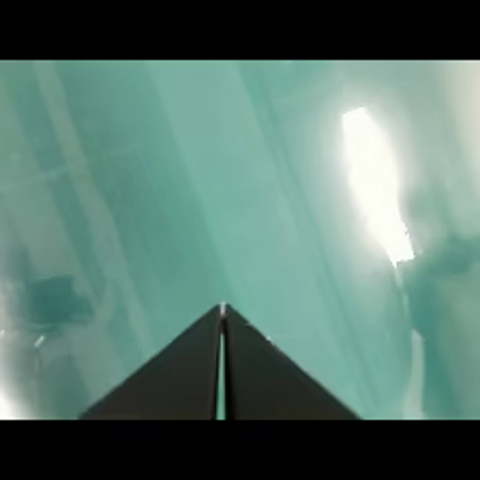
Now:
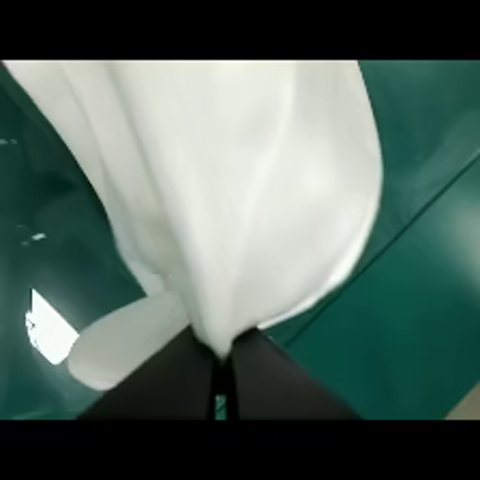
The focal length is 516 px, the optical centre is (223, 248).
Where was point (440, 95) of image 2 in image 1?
out of view
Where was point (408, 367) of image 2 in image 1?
out of view
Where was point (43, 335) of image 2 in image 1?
out of view
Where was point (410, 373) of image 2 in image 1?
out of view
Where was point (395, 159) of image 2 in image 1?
out of view
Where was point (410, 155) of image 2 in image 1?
out of view
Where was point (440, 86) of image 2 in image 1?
out of view
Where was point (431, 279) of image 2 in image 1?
out of view
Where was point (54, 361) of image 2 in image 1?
out of view
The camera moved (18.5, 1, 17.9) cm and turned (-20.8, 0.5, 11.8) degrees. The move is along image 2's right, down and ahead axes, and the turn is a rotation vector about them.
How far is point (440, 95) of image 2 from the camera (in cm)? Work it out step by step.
In image 1: out of view, so can't triangulate
Depth ≈ 43.6 cm
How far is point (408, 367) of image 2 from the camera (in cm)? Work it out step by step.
In image 1: out of view, so can't triangulate
Depth ≈ 46.6 cm
